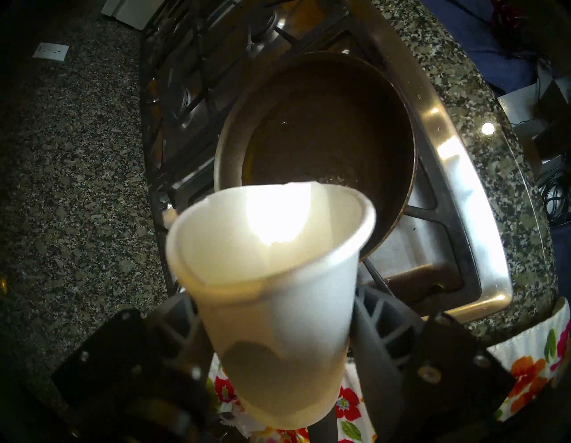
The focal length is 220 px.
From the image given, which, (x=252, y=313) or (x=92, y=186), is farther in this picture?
(x=92, y=186)

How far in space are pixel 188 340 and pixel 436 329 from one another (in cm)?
8.2

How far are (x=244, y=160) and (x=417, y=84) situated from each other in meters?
0.20

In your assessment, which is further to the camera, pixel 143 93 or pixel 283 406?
pixel 143 93

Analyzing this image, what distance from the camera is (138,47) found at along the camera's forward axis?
0.58m

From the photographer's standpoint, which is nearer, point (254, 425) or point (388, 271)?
point (388, 271)

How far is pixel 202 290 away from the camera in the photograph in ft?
0.19

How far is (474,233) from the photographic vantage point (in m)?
0.17

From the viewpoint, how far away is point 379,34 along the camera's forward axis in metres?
0.21

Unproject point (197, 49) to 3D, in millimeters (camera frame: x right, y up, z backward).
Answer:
(-163, 320, -351)

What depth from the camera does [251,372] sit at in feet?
0.25

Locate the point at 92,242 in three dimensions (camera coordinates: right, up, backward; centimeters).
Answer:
(-38.0, -4.0, -37.2)

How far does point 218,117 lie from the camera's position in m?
0.31

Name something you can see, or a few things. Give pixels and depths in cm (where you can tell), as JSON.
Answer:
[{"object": "cup", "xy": [272, 278]}, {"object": "pan", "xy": [318, 139], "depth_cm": 21.4}]

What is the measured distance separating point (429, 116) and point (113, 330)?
27.3cm

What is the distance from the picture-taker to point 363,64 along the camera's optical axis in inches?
6.12

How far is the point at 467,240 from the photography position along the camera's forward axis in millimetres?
154
